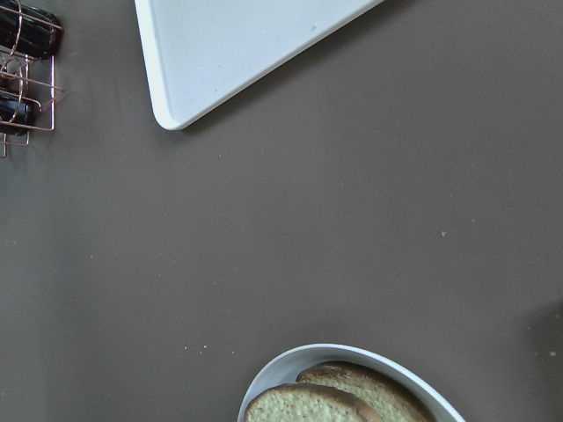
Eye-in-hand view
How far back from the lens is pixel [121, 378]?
46.7 centimeters
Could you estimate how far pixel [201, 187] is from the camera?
39.2 centimeters
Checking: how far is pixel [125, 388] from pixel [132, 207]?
20.5 centimeters
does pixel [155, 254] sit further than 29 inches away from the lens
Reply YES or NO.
NO
